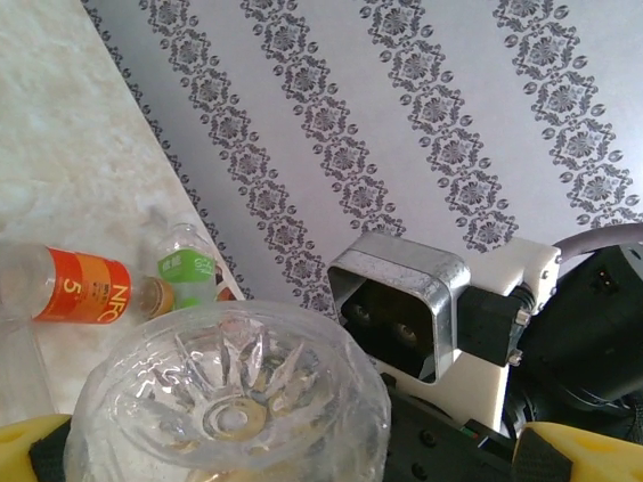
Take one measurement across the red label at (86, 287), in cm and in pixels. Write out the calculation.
True span ≈ 5.4 cm
Edge pixels: (80, 322), (92, 255)
Span in the image = √((92 - 80)² + (322 - 255)²) = 68 px
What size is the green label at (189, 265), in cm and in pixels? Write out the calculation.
True span ≈ 6.0 cm
Edge pixels: (158, 267), (214, 264)
Span in the image = √((214 - 158)² + (267 - 264)²) = 56 px
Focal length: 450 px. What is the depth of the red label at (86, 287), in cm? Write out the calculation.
Depth = focal length · true span / span in the image = 450 · 5.4 / 68 = 35.7 cm
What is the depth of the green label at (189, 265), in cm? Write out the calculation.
Depth = focal length · true span / span in the image = 450 · 6.0 / 56 = 48.2 cm
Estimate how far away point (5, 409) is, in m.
0.313
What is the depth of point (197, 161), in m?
0.689
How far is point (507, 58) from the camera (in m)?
0.535
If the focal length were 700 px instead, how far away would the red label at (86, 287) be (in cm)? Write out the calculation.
Depth = focal length · true span / span in the image = 700 · 5.4 / 68 = 55.6 cm
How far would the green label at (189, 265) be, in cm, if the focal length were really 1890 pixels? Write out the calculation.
Depth = focal length · true span / span in the image = 1890 · 6.0 / 56 = 202.5 cm
